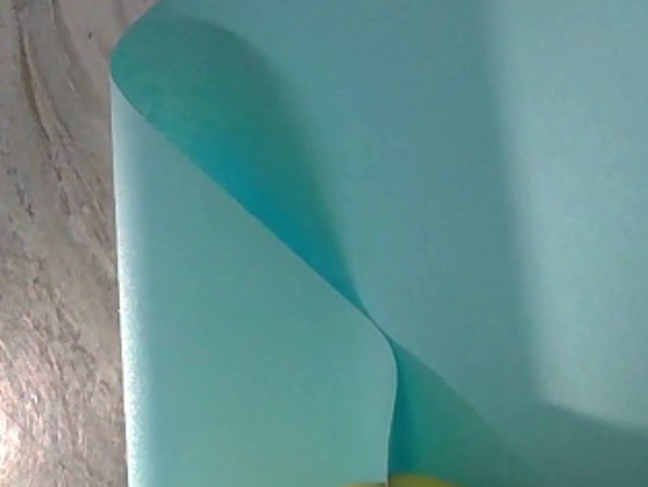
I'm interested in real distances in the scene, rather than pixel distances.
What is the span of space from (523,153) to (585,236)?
0.037ft

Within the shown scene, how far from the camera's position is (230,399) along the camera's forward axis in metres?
0.113

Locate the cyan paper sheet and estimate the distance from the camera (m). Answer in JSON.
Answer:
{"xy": [644, 31], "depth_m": 0.078}

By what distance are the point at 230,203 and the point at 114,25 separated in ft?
0.146

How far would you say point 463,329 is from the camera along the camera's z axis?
0.299 ft

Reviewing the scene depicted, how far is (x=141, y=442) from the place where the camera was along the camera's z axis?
12.6 cm

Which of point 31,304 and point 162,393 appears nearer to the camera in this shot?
point 162,393

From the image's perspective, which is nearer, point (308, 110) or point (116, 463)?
point (308, 110)

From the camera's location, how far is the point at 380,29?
0.099 m

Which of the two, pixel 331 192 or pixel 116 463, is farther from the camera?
pixel 116 463

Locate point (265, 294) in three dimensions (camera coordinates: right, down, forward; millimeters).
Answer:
(-8, 7, 111)

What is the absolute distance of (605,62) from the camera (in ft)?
0.264

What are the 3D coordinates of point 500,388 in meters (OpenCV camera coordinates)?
(0.019, 0.016, 0.088)

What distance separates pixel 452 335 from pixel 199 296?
0.139 ft

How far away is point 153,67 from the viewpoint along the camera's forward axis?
129 millimetres

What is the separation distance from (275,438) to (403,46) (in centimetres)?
5.3

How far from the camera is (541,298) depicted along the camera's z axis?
0.085 m

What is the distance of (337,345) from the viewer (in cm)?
10.2
